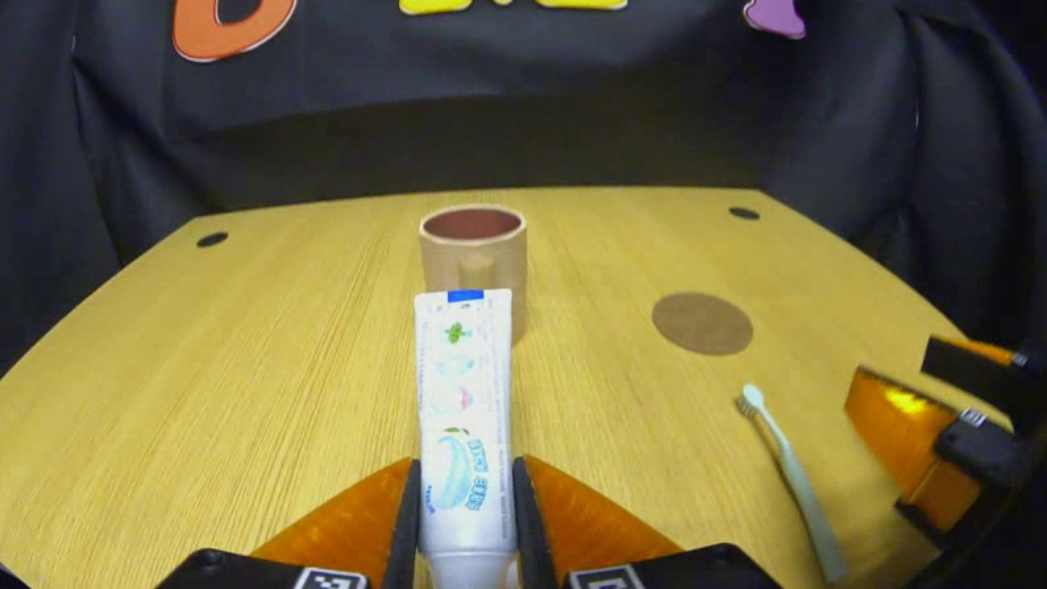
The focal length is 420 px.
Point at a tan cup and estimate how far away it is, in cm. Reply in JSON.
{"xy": [474, 252], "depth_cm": 25.4}
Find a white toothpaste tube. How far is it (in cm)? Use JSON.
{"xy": [462, 411], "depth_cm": 13.0}
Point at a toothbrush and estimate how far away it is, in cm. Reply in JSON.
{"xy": [793, 480], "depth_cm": 16.5}
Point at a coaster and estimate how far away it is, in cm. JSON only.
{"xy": [703, 322], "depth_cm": 31.5}
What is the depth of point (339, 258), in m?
0.452
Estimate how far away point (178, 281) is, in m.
0.421
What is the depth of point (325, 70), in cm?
52.2
